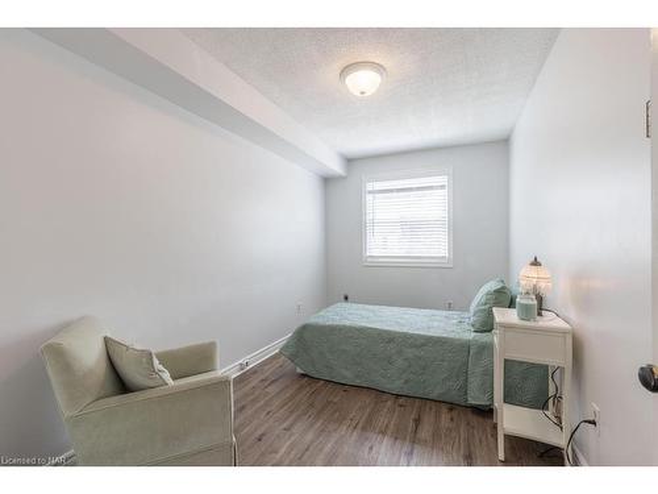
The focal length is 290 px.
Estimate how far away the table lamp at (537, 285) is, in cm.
191.1
